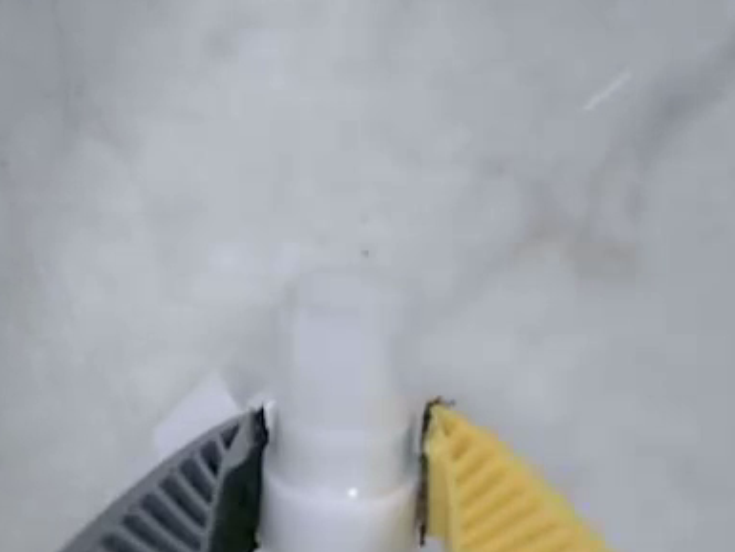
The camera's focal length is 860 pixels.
Of point (x=20, y=134) and the desk located at (x=667, y=75), the camera is closer to the desk located at (x=667, y=75).
The distance from the desk located at (x=667, y=75) to point (x=407, y=476) is 0.073 m.
The distance between the camera and point (x=140, y=29) comes out to 0.147 m.
The distance between the lens and point (x=365, y=501) is 0.125 m.
From where the picture was taken, point (x=426, y=33) is about 0.138 m away.
Point (x=516, y=21) has a depth from the camera of 0.135 m.
Between point (x=426, y=33) and point (x=516, y=21), the distance is 0.014 m.
Along the camera's viewing axis, point (x=594, y=304) is 0.140 m out.
